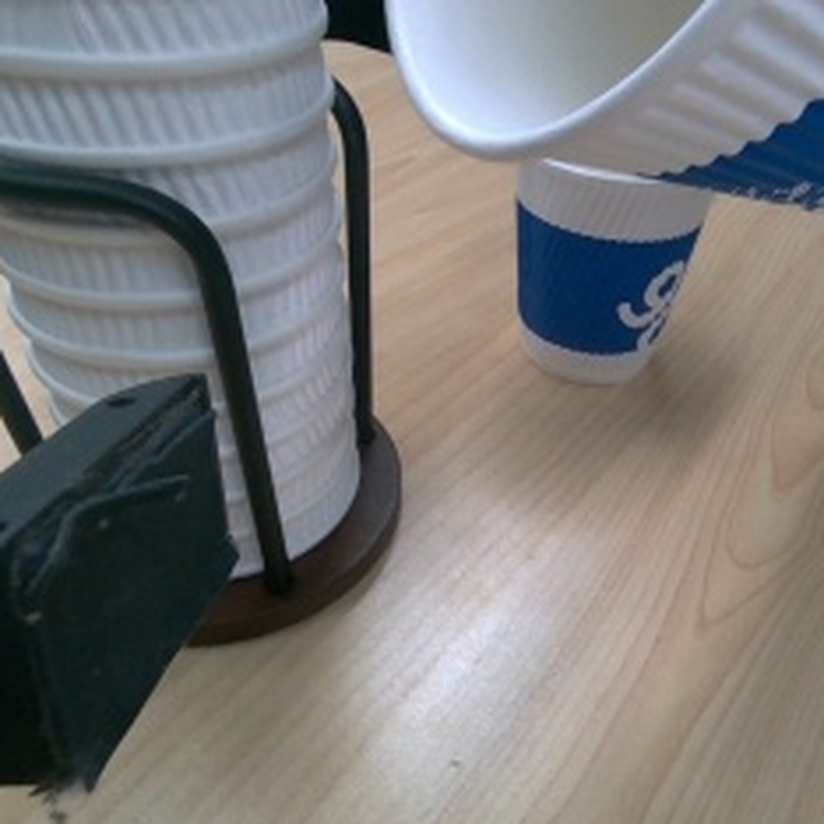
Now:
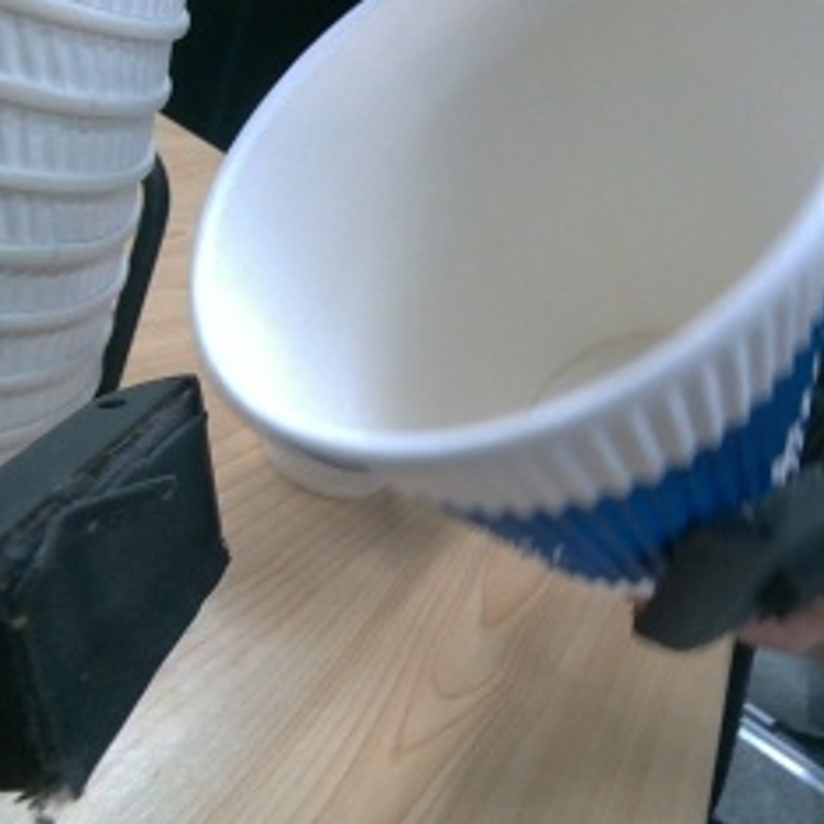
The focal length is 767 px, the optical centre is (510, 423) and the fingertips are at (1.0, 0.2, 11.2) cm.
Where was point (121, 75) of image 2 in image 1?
[273, 16]
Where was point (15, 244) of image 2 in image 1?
[232, 213]
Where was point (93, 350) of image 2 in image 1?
[332, 292]
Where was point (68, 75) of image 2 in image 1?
[224, 33]
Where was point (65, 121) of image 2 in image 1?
[236, 81]
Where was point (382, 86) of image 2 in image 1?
out of view
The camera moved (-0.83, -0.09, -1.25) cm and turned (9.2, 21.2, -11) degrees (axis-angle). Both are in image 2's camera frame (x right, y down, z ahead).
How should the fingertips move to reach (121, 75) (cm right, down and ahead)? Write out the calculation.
In image 1: (273, 16)
Lens distortion: small
Without the rotation = (273, 16) rotated by (-9.2, -21.2, 11) degrees = (30, 37)
Shift in x = 30 - 121 = -91 px
Pixels from centre = 30 - 510 = -480 px
Depth = (focal length * move right - pixels from centre * move ahead) / shift = (767 * (-0.83) - (-480) * (-1.25)) / (-91) = (-636.61 - 600) / (-91) = -1236.61 / (-91) = 13.6 cm
Right of the camera = (x - centre x) * depth / focal length = (121 - 510) * 13.6 / 767 = -6.9 cm
Down from the camera = (y - centre y) * depth / focal length = (75 - 423) * 13.6 / 767 = -6.2 cm
From the fingertips = (right, down, depth) - fingertips = (-6.9, -6.2, 13.6) - (1.0, 0.2, 11.2) = (-7.9, -6.4, 2.4) cm
Between the fingers? no
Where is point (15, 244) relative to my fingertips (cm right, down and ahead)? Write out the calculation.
In image 1: (232, 213)
Lens distortion: small
Without the rotation = (232, 213) rotated by (-9.2, -21.2, 11) degrees = (-89, 221)
Shift in x = -89 - 15 = -104 px
Pixels from centre = -89 - 510 = -599 px
Depth = (focal length * move right - pixels from centre * move ahead) / shift = (767 * (-0.83) - (-599) * (-1.25)) / (-104) = (-636.61 - 748.75) / (-104) = -1385.36 / (-104) = 13.3 cm
Right of the camera = (x - centre x) * depth / focal length = (15 - 510) * 13.3 / 767 = -8.6 cm
Down from the camera = (y - centre y) * depth / focal length = (244 - 423) * 13.3 / 767 = -3.1 cm
From the fingertips = (right, down, depth) - fingertips = (-8.6, -3.1, 13.3) - (1.0, 0.2, 11.2) = (-9.6, -3.3, 2.1) cm
Between the fingers? no
